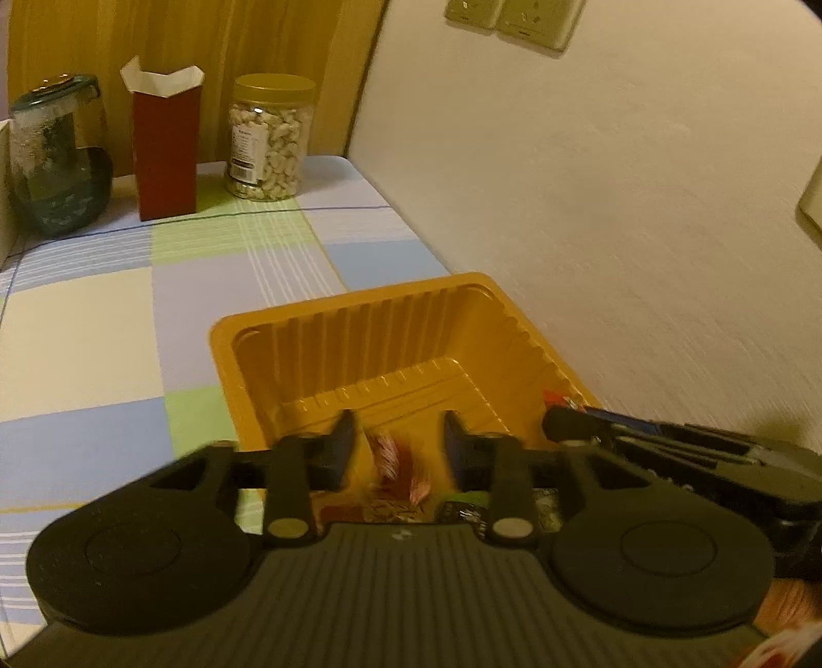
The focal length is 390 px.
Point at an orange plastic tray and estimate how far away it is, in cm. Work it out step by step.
Location: (406, 353)
Endpoints: (387, 287), (418, 455)
Size in pixels = sqrt((418 - 387)^2 + (455 - 287)^2) = 171 px
Real size ≈ 11.5 cm
Distance from the camera = focal length * real size / size in pixels = 390 * 11.5 / 171 = 26.2 cm
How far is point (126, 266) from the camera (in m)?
0.29
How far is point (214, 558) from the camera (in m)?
0.05
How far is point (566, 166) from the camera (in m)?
0.27
